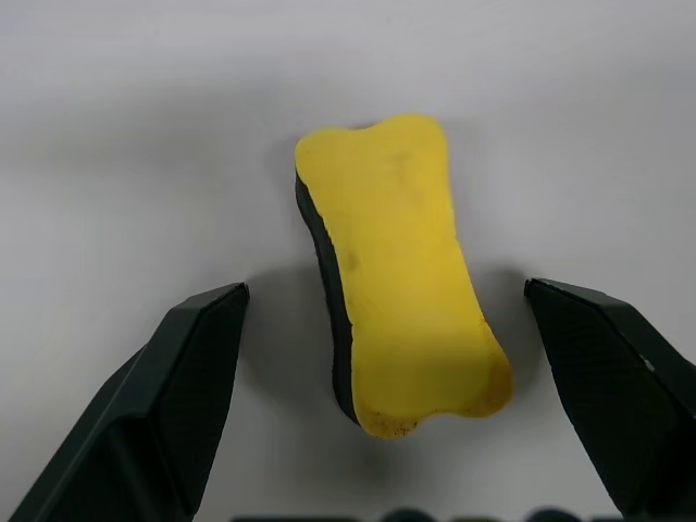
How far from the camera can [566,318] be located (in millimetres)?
85

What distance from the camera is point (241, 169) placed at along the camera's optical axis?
0.116 metres

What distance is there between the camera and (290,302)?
10.9 cm

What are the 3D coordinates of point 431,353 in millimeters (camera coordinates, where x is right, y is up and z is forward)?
(18, -19, 89)

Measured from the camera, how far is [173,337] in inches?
2.75

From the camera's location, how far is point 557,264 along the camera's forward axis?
112 millimetres

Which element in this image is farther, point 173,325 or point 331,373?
point 331,373

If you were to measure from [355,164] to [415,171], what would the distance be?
0.014 meters

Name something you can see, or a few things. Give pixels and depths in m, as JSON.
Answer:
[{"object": "eraser", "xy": [397, 273], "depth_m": 0.093}]

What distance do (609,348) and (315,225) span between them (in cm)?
6.5

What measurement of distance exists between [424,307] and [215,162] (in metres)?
0.068

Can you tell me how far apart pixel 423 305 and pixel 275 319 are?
38 millimetres

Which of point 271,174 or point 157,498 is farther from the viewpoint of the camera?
point 271,174

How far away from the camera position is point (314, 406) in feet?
0.339

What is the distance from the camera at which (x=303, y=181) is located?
98 millimetres

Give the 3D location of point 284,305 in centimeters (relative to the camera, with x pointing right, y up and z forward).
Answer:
(-1.5, -1.1, 10.9)

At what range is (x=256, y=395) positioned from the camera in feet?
0.338
